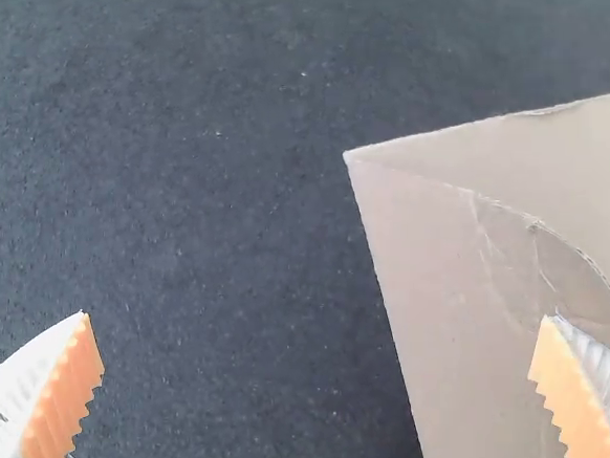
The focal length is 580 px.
<question>Is pixel (101, 389) further away from the camera than pixel (307, 37)? Answer in JSON.</question>
<answer>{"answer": false}</answer>
<question>Is pixel (465, 107) further away from the camera than pixel (345, 273)? Answer in JSON.</question>
<answer>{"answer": true}</answer>
<question>Is pixel (564, 409) further away from the camera than pixel (61, 258)? Answer in JSON.</question>
<answer>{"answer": false}</answer>
<question>Range to pixel (321, 395)? Answer in m. Answer in JSON.</question>
<answer>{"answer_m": 0.263}</answer>
